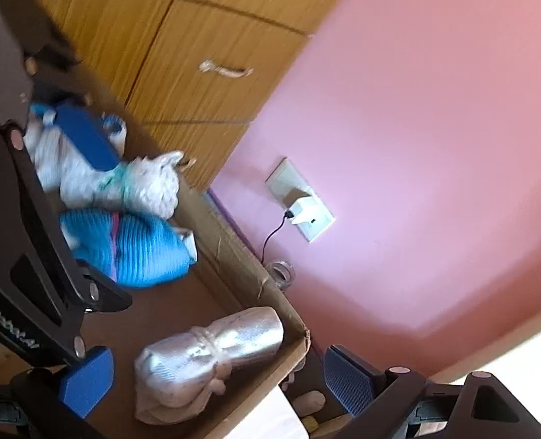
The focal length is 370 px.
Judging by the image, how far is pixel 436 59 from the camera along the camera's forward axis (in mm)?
599

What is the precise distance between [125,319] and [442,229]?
1.998 feet

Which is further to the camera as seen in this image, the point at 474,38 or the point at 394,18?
the point at 394,18

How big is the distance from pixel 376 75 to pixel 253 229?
0.47m

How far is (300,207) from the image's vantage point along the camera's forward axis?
0.80 m

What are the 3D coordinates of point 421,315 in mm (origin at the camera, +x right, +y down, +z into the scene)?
(310, 184, 706)

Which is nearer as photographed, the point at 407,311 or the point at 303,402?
the point at 407,311

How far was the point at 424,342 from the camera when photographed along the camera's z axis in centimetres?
70.9

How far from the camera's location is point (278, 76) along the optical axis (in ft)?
2.46

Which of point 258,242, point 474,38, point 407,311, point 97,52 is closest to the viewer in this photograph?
point 97,52

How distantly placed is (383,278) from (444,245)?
0.490ft

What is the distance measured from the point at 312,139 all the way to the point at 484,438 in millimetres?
761

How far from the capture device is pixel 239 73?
65.5cm

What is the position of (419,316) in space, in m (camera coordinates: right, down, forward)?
(0.307, 0.187, 0.709)

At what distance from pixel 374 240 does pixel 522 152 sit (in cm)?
34.6

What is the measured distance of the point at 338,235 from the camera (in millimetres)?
791

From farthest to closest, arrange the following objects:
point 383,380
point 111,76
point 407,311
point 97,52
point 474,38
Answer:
1. point 407,311
2. point 474,38
3. point 111,76
4. point 97,52
5. point 383,380

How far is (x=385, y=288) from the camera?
74.8 centimetres

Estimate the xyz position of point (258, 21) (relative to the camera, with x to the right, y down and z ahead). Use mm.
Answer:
(-9, -335, 578)

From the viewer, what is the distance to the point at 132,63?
488mm

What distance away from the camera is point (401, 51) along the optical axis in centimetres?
63.3

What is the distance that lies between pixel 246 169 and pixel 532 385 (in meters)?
0.77

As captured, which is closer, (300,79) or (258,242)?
(300,79)
